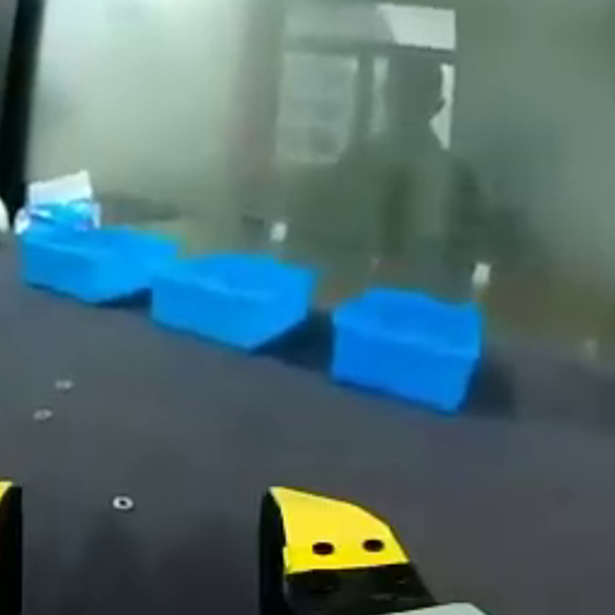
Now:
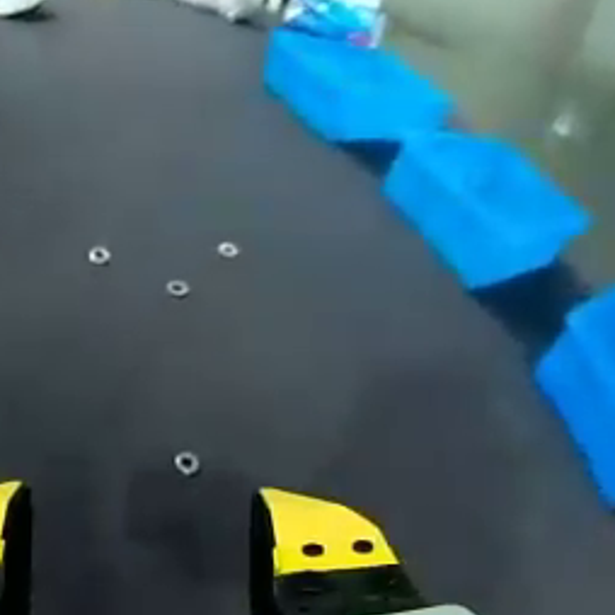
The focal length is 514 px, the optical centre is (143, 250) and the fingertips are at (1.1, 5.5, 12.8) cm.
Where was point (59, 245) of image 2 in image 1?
out of view
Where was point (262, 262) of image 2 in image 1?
[94, 385]
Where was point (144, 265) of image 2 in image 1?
[8, 409]
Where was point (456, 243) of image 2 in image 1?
[227, 326]
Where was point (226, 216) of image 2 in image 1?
[50, 366]
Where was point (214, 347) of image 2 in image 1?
[92, 439]
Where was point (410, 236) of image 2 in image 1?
[189, 339]
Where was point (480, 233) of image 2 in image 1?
[243, 308]
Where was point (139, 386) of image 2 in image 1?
[55, 475]
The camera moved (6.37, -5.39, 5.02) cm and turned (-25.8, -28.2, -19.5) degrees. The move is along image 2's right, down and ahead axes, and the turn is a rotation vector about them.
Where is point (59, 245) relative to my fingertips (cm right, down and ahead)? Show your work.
In image 1: out of view, so can't triangulate
Estimated depth ≈ 25.1 cm
Right of the camera = (x − centre x) × depth ÷ focal length = (59 − 143) × 25.1 ÷ 514 = -4.1 cm
Down from the camera = (y − centre y) × depth ÷ focal length = (245 − 250) × 25.1 ÷ 514 = -0.2 cm
Offset = (right, down, depth) − fingertips = (-4.1, -0.2, 25.1) − (1.1, 5.5, 12.8) = (-5.2, -5.7, 12.3) cm
Between the fingers? no
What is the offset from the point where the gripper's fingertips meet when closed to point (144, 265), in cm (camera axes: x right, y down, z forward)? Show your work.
In image 1: (8, 409)
Lens distortion: too large to triangulate
Estimated depth ≈ 25.2 cm
Right of the camera = (x − centre x) × depth ÷ focal length = (144 − 143) × 25.2 ÷ 514 = 0.0 cm
Down from the camera = (y − centre y) × depth ÷ focal length = (265 − 250) × 25.2 ÷ 514 = 0.7 cm
Offset = (right, down, depth) − fingertips = (0.0, 0.7, 25.2) − (1.1, 5.5, 12.8) = (-1.1, -4.8, 12.4) cm
Between the fingers? no
